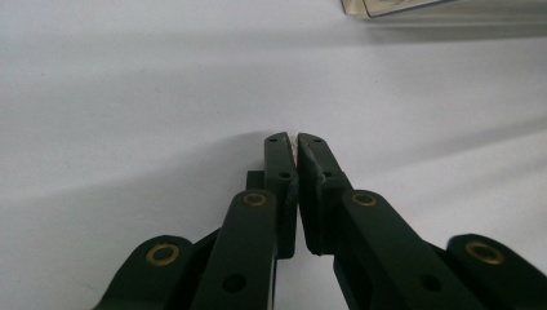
<question>distance from camera to pixel <133, 100>?
A: 91mm
B: 52mm</question>
<answer>A</answer>
<question>From the camera, how far is pixel <354, 23>?
A: 148mm
B: 287mm</question>
<answer>A</answer>
<question>which of pixel <35, 119> and pixel <323, 92> does the camera see from farther away
A: pixel <323, 92>
B: pixel <35, 119></question>
<answer>A</answer>
<question>Checking: how far is pixel <470, 200> from my camera right now?
A: 245mm
B: 151mm
C: 397mm</question>
<answer>B</answer>
<question>Which is farther out, pixel <99, 38> or pixel <360, 226>?
A: pixel <360, 226>
B: pixel <99, 38></question>
<answer>B</answer>
